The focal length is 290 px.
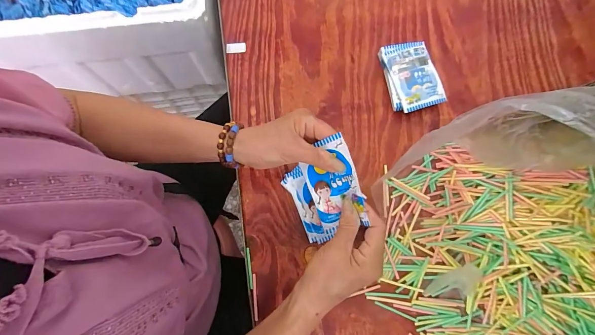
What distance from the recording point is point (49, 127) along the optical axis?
23.9 cm

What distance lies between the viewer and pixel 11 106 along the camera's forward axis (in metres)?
0.218

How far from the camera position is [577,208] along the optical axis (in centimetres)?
36.4

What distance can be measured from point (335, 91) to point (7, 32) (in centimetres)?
53.6

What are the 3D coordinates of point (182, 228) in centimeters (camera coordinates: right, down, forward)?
(-16.2, 8.5, 41.0)

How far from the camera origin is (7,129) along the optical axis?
0.692 feet

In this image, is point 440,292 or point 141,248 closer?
point 141,248

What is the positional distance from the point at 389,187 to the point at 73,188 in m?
0.377

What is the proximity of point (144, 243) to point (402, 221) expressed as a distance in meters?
0.330

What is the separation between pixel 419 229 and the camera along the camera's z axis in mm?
421

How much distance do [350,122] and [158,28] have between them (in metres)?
0.358

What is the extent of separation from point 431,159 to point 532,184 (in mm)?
128

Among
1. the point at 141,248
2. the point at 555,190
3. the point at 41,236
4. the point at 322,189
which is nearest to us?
the point at 41,236

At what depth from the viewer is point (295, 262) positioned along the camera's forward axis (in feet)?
1.373

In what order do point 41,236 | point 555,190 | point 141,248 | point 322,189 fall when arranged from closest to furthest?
point 41,236, point 141,248, point 322,189, point 555,190

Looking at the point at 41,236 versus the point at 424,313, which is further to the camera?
the point at 424,313

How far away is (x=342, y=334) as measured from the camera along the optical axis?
40.1cm

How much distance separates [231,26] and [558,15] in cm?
55.1

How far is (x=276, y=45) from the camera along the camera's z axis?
19.30 inches

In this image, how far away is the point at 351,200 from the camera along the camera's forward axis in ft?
1.039

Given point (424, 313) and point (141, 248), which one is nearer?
point (141, 248)

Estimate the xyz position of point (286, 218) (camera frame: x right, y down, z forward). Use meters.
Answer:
(-0.016, 0.075, 0.436)

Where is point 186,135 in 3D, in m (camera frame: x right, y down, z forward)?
(-0.124, -0.036, 0.324)
